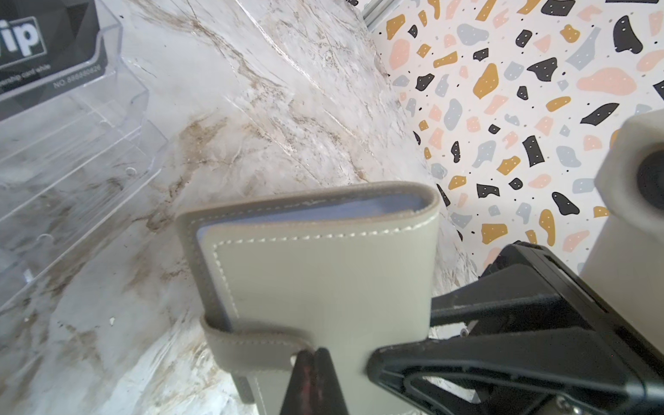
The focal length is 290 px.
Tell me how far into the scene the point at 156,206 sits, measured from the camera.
197 millimeters.
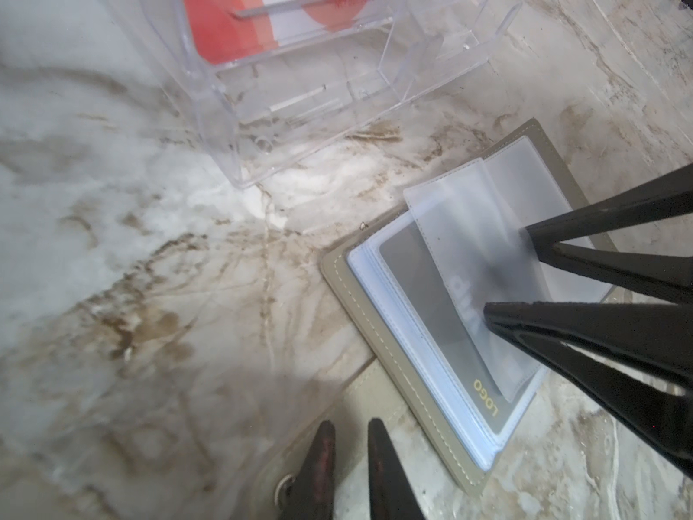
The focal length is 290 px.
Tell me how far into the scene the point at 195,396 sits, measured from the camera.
88 millimeters.
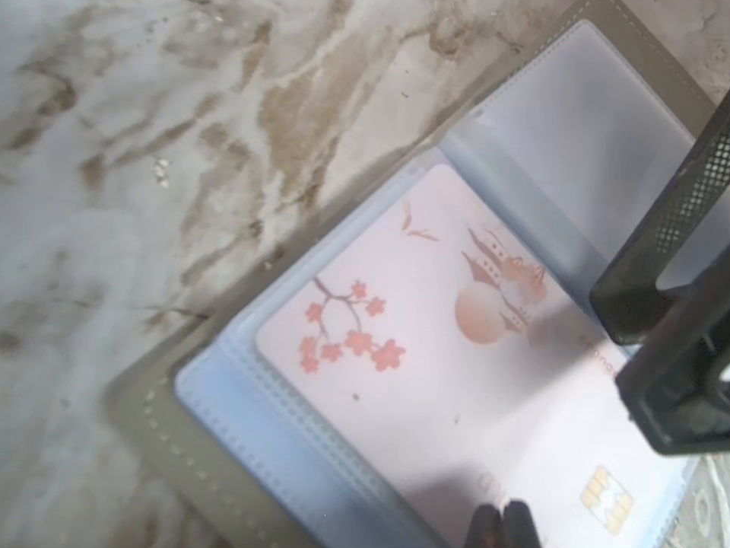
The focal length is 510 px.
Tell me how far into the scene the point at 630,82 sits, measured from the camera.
146 millimeters.
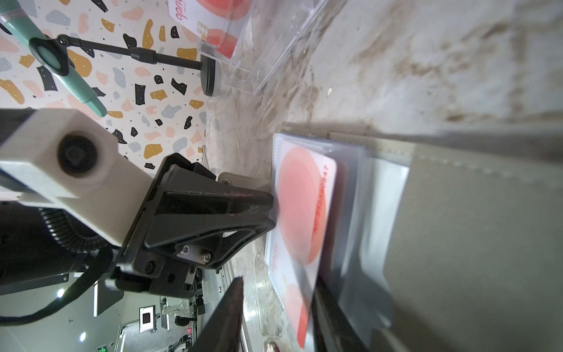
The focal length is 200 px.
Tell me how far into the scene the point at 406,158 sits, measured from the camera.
66 millimeters.
